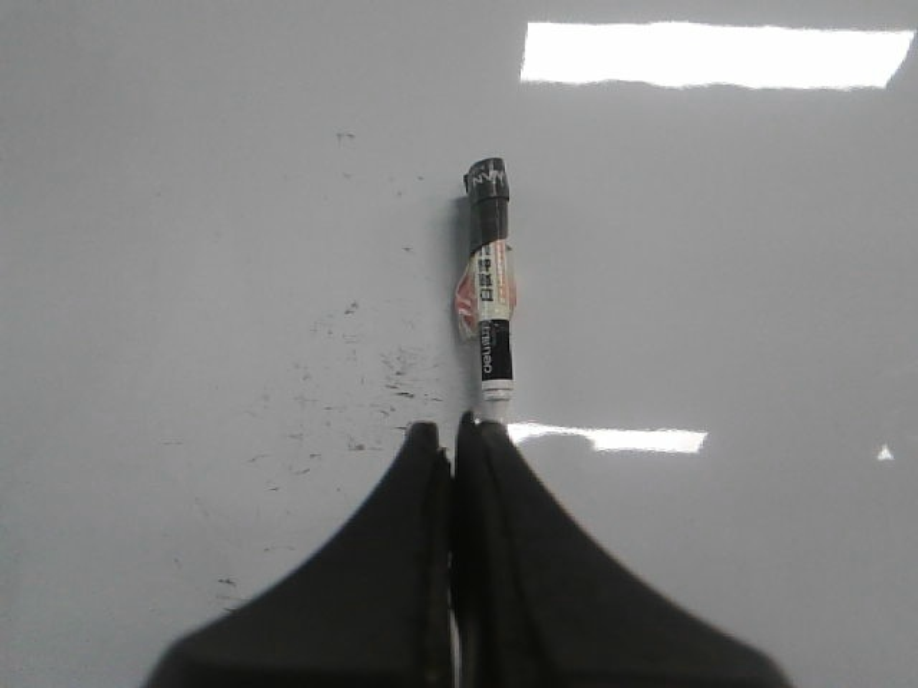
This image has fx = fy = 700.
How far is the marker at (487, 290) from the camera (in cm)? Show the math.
Actual size ≈ 2.8 cm
Endpoints: (458, 290), (514, 290)
Size in pixels = 514 - 458 = 56 px
Distance = focal length · actual size / size in pixels = 700 · 2.8 / 56 = 35.0 cm
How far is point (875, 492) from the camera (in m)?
0.339
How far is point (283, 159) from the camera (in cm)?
36.1
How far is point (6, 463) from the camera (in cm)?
32.3
